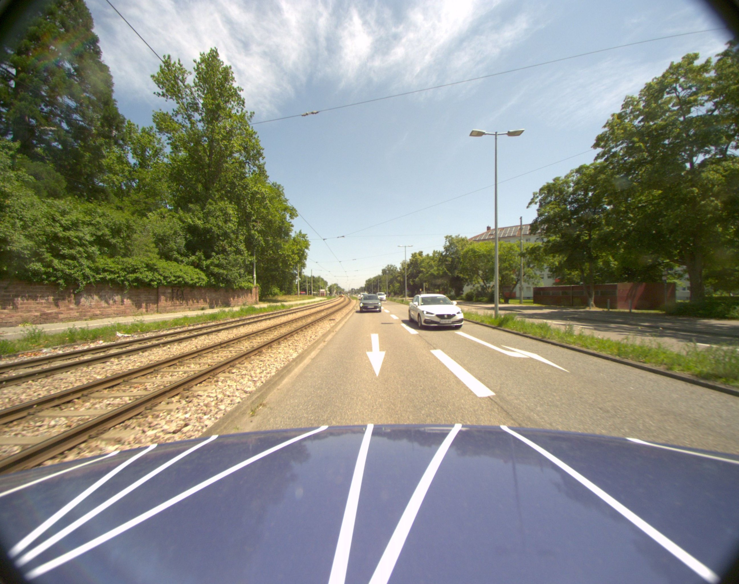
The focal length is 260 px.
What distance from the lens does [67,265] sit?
1232 centimetres

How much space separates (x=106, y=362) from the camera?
5.83 metres

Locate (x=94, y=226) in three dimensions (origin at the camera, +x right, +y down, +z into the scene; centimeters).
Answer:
(-1552, -380, 1455)

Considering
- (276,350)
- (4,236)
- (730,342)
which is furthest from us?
(4,236)

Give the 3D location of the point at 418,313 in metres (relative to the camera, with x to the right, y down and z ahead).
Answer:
(2.15, 0.84, 11.79)

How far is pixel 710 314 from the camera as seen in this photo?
13.6m

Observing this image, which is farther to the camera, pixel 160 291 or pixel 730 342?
pixel 160 291

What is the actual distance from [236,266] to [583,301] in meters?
34.1

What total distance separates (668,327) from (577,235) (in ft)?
38.1

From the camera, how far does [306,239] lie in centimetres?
4344

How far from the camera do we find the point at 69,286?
1271cm

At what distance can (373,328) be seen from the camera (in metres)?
12.4

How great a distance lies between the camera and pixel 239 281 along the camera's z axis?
25.8 m

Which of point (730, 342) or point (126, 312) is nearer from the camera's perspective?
point (730, 342)

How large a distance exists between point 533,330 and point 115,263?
21725 mm

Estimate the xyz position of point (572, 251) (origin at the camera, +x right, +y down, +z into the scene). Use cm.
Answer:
(1750, -379, 2253)

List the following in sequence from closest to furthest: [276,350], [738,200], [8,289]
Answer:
1. [276,350]
2. [8,289]
3. [738,200]

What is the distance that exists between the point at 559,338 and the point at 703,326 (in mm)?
10141

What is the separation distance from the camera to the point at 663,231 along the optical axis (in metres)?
12.8

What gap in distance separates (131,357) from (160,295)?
14502 millimetres

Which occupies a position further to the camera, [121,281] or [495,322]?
[121,281]

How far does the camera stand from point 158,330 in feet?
36.5

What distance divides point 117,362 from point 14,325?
10085 mm
